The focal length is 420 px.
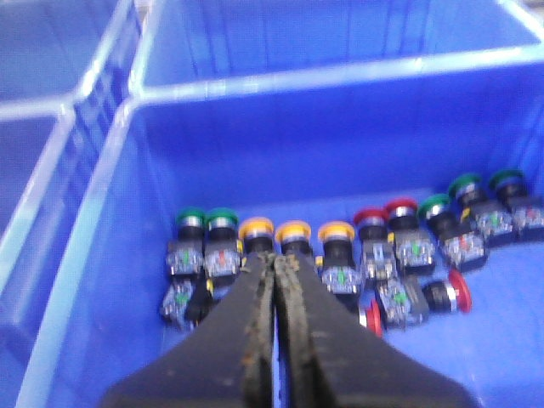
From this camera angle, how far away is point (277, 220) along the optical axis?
47.8 cm

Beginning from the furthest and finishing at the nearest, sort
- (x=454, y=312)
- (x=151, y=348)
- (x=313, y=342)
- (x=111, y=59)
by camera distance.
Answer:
(x=111, y=59) → (x=454, y=312) → (x=151, y=348) → (x=313, y=342)

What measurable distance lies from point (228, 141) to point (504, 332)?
0.307 meters

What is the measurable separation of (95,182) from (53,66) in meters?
0.451

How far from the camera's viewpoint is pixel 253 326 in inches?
2.97

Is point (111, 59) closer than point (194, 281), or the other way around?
point (194, 281)

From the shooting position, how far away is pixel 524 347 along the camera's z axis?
35.8 cm

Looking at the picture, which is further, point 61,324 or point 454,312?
point 454,312

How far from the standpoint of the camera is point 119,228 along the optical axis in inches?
12.70

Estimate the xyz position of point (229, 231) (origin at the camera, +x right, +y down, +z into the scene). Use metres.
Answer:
(-0.046, 0.049, 0.438)

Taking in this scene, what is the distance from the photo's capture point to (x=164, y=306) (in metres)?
0.384

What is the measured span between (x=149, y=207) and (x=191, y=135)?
0.081 m

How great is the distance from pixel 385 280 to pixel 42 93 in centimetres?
62.3

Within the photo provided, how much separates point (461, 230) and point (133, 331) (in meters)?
0.315

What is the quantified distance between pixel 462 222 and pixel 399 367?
0.407 metres

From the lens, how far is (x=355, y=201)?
48.8 centimetres

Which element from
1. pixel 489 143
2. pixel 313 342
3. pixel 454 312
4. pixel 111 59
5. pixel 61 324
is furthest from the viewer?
pixel 111 59

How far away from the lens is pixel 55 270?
30.8cm

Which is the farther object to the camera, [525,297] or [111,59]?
[111,59]

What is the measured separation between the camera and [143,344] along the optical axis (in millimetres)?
340

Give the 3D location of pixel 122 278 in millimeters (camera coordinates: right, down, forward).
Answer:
(-114, 71, 317)

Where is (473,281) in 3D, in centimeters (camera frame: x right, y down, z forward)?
(19.4, 9.4, 40.7)

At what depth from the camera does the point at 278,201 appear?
1.593ft
